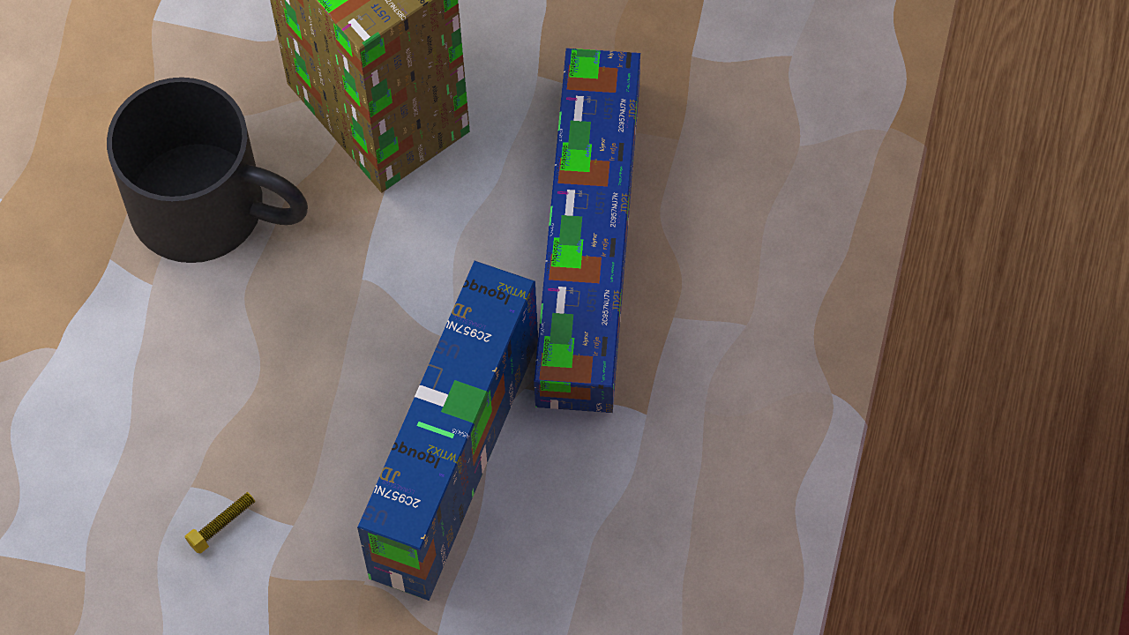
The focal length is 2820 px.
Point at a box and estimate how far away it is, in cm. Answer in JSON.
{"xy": [587, 232], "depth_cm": 162.6}
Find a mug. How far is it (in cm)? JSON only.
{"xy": [188, 158], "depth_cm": 168.9}
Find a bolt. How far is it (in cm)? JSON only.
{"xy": [218, 523], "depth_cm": 158.5}
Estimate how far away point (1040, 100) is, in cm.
240.1
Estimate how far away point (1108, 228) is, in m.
2.349
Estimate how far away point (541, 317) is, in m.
1.604
